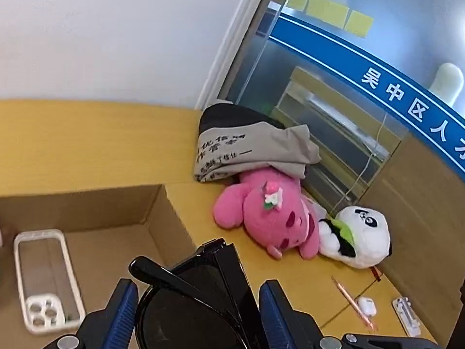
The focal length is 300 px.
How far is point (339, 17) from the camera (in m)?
0.67
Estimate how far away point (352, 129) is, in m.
0.72
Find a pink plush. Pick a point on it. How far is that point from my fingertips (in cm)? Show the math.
Where the fingertips would meet: pixel (197, 285), depth ≈ 13.1 cm
Pink plush: pixel (267, 200), depth ≈ 50.0 cm
Forward = object depth - fingertip depth = 50.0 - 13.1 = 36.9 cm
Right of the fingertips ≈ 12.0 cm
Down from the fingertips ≈ -4.8 cm
Total distance = √(forward² + right² + down²) = √(36.9² + 12.0² + (-4.8)²) = 39.1 cm
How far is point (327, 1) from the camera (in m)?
0.68
